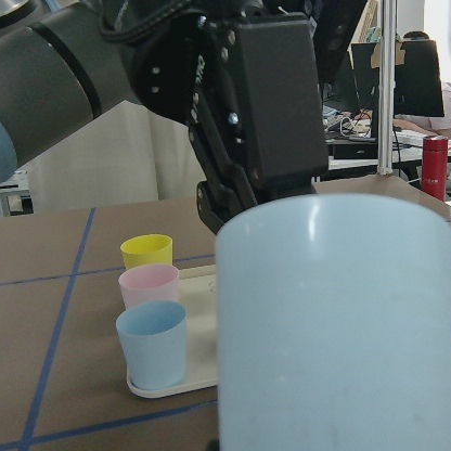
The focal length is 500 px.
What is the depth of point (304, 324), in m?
0.130
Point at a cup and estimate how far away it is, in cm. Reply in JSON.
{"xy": [140, 339], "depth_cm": 52.4}
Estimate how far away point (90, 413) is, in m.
0.534
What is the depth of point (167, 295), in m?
0.630
